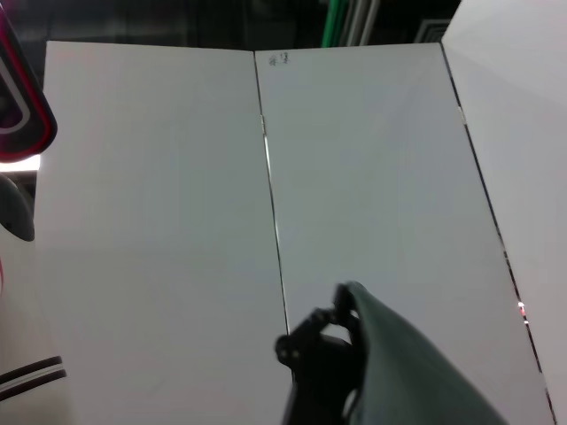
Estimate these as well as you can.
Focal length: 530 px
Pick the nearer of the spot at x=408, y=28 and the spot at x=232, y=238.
spot at x=232, y=238
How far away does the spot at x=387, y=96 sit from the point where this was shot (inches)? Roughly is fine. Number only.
41
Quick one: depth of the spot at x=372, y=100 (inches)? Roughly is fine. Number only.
41
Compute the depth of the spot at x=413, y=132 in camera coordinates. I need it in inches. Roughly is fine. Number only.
40
